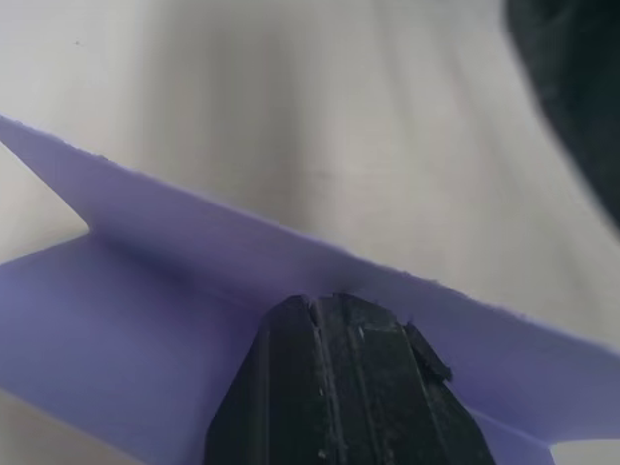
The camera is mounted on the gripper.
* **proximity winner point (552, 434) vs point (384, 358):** point (384, 358)
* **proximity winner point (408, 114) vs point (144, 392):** point (144, 392)
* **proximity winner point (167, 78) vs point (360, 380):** point (360, 380)
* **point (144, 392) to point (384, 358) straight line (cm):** 4.2
